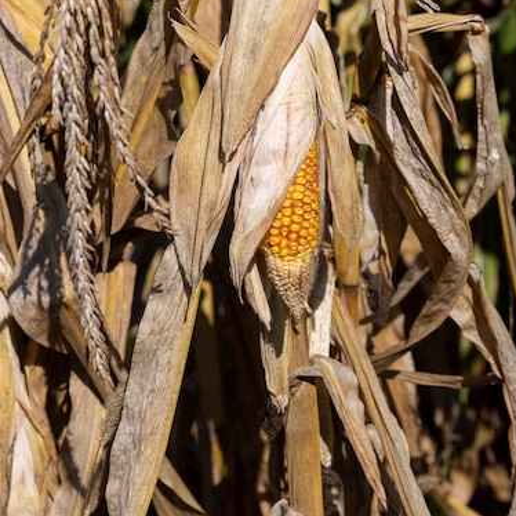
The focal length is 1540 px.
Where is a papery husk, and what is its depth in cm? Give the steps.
Position in the image: (272, 160)
Edge pixels: (236, 284), (308, 50)
Apparent size = √((308 − 236)² + (284 − 50)²) = 245 px
True size ≈ 15.6 cm
Distance from the camera = focal length × true size ÷ apparent size = 1540 × 15.6 ÷ 245 = 98.1 cm
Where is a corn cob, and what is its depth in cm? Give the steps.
Position in the image: (295, 236)
Edge pixels: (293, 318), (315, 141)
Apparent size = √((315 − 293)² + (318 − 141)²) = 178 px
True size ≈ 11.4 cm
Distance from the camera = focal length × true size ÷ apparent size = 1540 × 11.4 ÷ 178 = 98.6 cm
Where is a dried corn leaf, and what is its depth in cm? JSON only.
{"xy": [141, 439], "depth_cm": 105.0}
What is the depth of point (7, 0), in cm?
113.6
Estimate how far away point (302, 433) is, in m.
1.09
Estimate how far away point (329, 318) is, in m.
1.10
